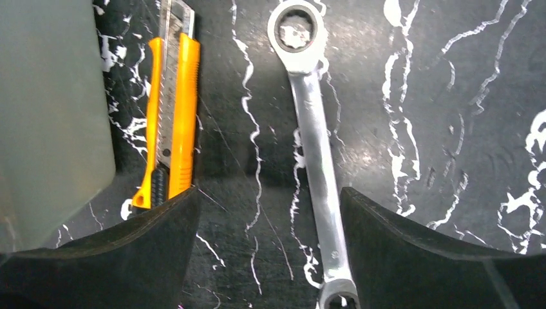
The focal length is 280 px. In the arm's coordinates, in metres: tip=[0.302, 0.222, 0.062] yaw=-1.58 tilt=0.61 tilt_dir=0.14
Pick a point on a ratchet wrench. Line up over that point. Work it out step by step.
Ratchet wrench: pixel (296, 30)
Where the gripper would land: (267, 164)
Offset right in the picture ≈ 0.018 m
Offset up in the picture ≈ 0.086 m
Picture right, in the arm's axes = (cos(yaw), sin(yaw)) = (cos(-1.58), sin(-1.58)) = (-0.009, -1.000)
Picture up, in the arm's axes = (-sin(yaw), cos(yaw)) = (1.000, -0.009)
Move = offset right × picture right + offset up × picture up = 0.018 × (-0.009, -1.000) + 0.086 × (1.000, -0.009) = (0.086, -0.019) m
Target = tip + move = (0.302, 0.222) + (0.086, -0.019) = (0.388, 0.203) m
Distance to move = √(0.086² + (-0.019)²) = 0.088 m
Already lined up (within 0.02 m)? 0.088 ≥ 0.02, so no
